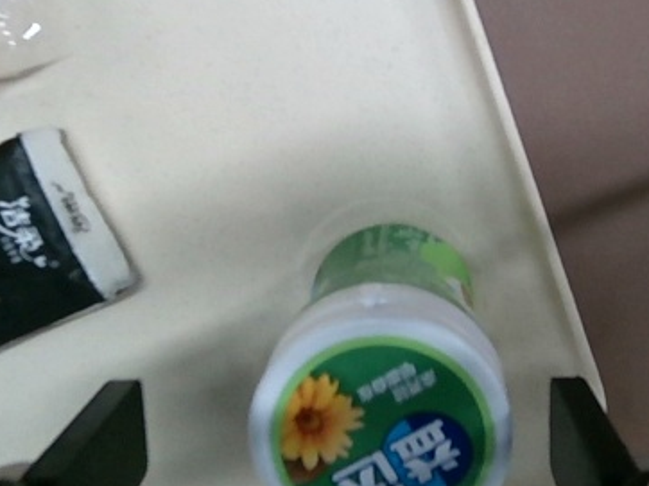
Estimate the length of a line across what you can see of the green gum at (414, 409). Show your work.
Real size ≈ 5.3 cm
Endpoints: (283, 337), (507, 461)
Apparent size = √((507 − 283)² + (461 − 337)²) = 256 px
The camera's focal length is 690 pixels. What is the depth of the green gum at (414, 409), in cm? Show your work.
Distance from the camera = focal length × real size ÷ apparent size = 690 × 5.3 ÷ 256 = 14.3 cm
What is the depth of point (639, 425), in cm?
22.7
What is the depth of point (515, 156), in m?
0.210
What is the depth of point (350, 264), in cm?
18.5
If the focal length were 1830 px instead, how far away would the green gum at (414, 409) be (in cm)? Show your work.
Distance from the camera = focal length × real size ÷ apparent size = 1830 × 5.3 ÷ 256 = 37.9 cm
